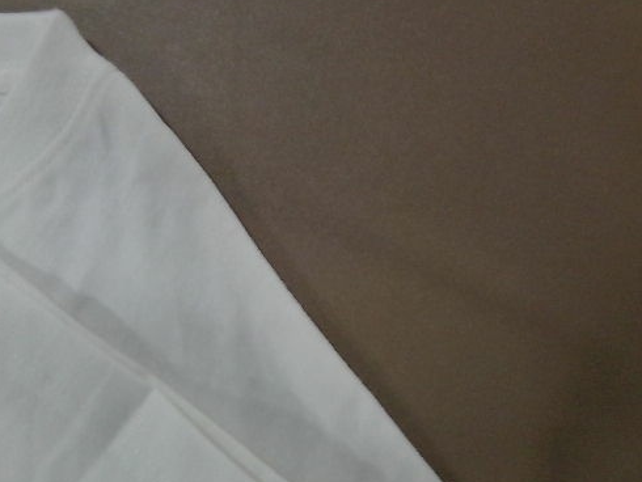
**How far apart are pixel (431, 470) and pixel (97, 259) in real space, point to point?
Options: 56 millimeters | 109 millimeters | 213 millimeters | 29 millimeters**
109 millimeters

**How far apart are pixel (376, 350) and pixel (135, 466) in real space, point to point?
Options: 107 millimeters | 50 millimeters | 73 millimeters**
73 millimeters

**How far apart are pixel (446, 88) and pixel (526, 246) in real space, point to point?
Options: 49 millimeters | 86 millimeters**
49 millimeters

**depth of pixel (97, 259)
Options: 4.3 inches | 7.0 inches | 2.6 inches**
7.0 inches

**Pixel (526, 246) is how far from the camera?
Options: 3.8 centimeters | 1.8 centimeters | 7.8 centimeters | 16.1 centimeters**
16.1 centimeters

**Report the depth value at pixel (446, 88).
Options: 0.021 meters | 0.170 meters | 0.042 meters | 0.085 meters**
0.170 meters

